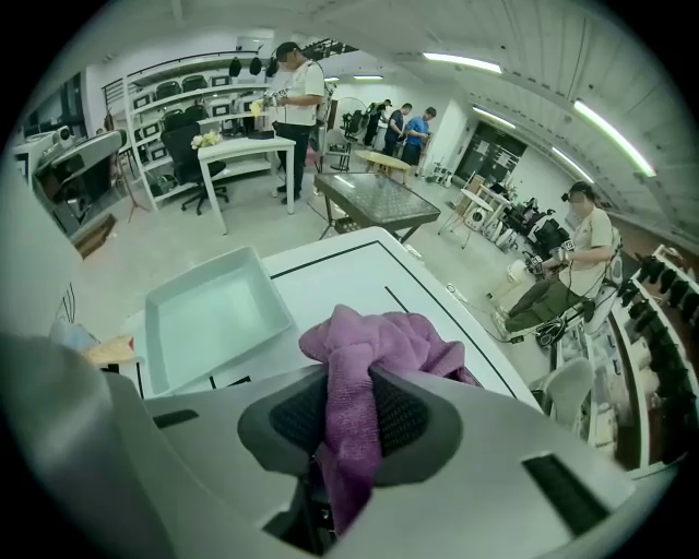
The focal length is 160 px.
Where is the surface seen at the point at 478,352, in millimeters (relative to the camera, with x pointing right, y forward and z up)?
(230, 246, -126)

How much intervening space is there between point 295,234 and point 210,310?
153.3 cm

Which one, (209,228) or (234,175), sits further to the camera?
(234,175)

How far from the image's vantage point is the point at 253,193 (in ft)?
6.404

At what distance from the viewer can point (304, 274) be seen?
0.287 meters

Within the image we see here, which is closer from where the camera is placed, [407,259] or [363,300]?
[363,300]

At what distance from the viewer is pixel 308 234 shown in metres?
1.630

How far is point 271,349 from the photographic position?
0.657ft

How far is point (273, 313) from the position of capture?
213 mm

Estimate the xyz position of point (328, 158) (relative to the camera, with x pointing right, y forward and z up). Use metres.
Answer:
(-0.607, 3.488, 3.070)

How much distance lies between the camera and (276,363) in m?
0.192

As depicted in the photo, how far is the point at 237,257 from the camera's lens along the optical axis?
0.239 meters

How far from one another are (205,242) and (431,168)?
5.640 m

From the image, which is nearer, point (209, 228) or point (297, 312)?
point (297, 312)

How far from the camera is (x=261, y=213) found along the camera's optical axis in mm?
1704

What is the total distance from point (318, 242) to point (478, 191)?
3785 mm

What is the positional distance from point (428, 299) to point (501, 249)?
368.6 cm
